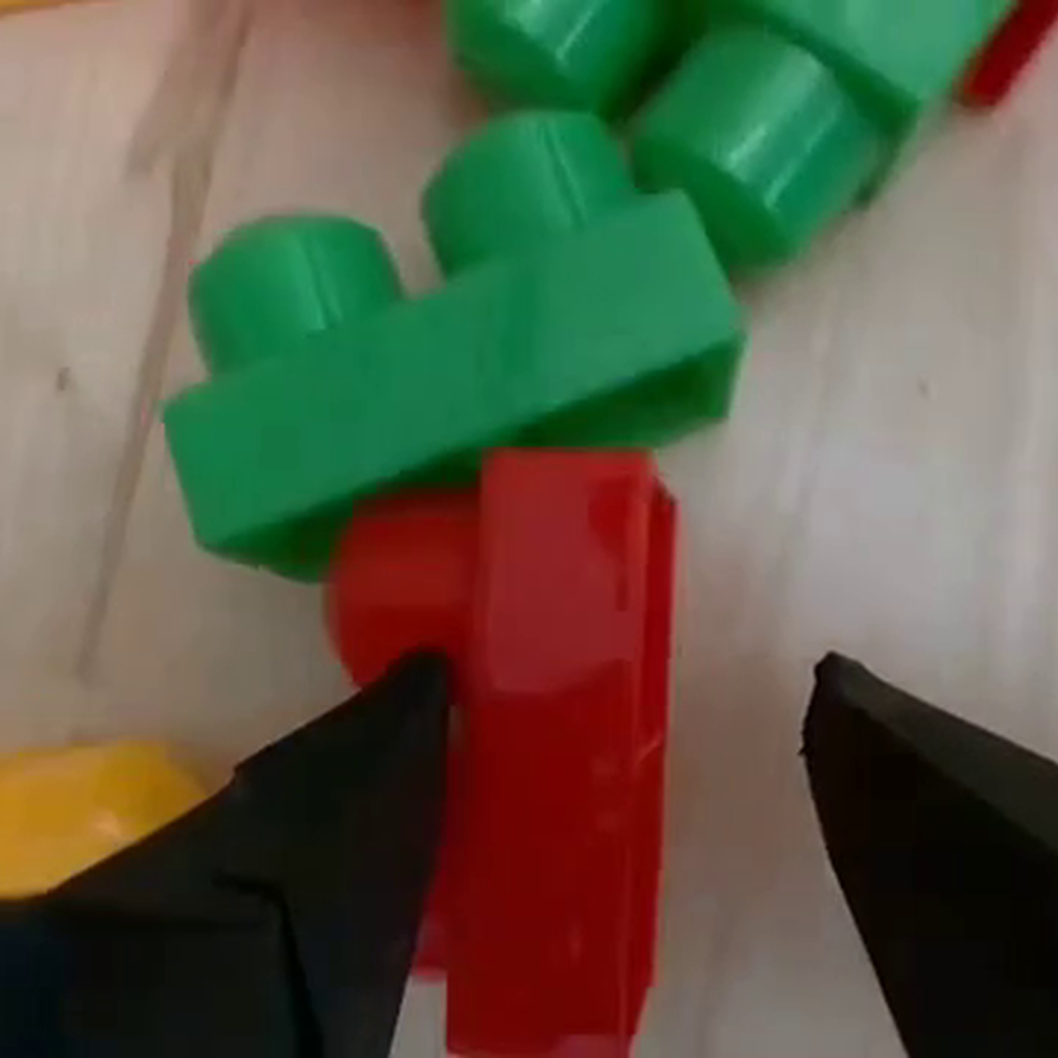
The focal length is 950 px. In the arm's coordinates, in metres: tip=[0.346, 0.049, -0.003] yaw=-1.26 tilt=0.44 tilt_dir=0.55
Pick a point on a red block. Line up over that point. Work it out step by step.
Red block: pixel (556, 706)
Where the gripper would land: (637, 694)
Gap right in the image ≈ -0.007 m
Gap up in the image ≈ 0.001 m
Image right, in the arm's axes = (cos(yaw), sin(yaw)) = (cos(-1.26), sin(-1.26)) = (0.306, -0.952)
Image up, in the arm's axes = (-sin(yaw), cos(yaw)) = (0.952, 0.306)
Move = gap right × image right + gap up × image up = -0.007 × (0.306, -0.952) + 0.001 × (0.952, 0.306) = (-0.001, 0.007) m
Goal = tip + move = (0.346, 0.049) + (-0.001, 0.007) = (0.345, 0.056) m
Distance to move = √((-0.001)² + 0.007²) = 0.007 m
Already lined up (within 0.02 m)? 0.007 < 0.02, so yes
